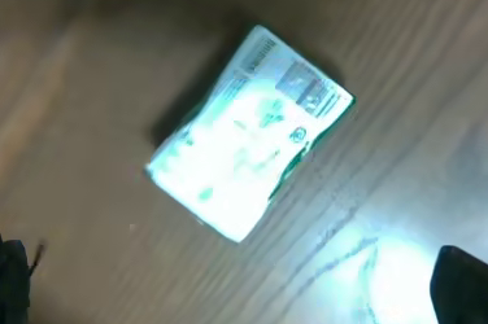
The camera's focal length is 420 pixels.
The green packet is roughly 1.9 in across.
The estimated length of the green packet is 3.3 in.
